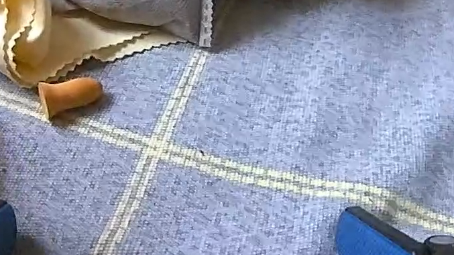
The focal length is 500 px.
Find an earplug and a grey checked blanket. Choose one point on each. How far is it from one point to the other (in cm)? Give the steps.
Earplug: at (70, 96), depth ≈ 18.3 cm
Grey checked blanket: at (263, 115), depth ≈ 18.8 cm
Offset across the image ≈ 7.3 cm
Depth offset = 18.8 - 18.3 = 0.5 cm
Distance = sqrt(offset across the image^2 + depth offset^2) = sqrt(7.3^2 + 0.5^2) = 7.3 cm
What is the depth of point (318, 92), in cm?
19.5
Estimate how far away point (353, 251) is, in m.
0.129
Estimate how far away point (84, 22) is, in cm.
21.4
